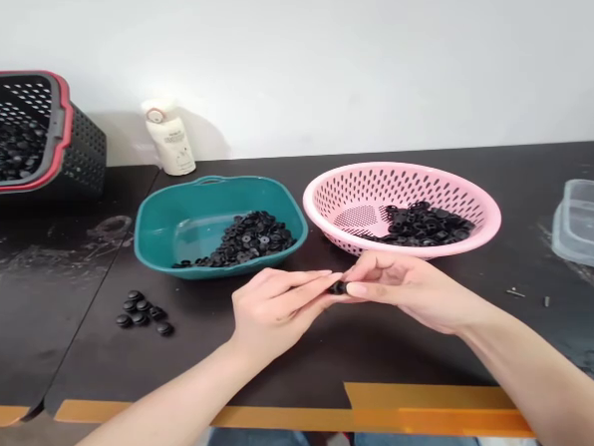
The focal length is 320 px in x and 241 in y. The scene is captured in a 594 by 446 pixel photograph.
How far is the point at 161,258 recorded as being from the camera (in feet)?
1.303

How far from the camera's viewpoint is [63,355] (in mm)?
319

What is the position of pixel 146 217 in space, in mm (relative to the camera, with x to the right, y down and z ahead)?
(-213, -10, 412)

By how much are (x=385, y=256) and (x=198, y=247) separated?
0.273 m

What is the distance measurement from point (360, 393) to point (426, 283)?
0.159 meters

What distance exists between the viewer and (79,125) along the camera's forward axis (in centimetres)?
46.7

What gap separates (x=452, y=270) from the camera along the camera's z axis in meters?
0.456

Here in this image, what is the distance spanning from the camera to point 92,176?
0.510m

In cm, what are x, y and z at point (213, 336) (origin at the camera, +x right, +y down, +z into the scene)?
(-10.2, 18.1, 36.6)

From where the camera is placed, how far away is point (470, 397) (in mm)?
327

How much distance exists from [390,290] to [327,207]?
0.895 feet

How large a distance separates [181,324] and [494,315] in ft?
1.041

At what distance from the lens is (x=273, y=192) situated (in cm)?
47.1

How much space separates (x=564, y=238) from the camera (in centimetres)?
47.6

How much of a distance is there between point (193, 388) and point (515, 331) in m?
0.272

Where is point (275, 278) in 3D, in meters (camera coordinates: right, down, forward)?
(-0.022, 0.067, 0.286)

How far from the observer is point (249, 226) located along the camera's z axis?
1.560 feet
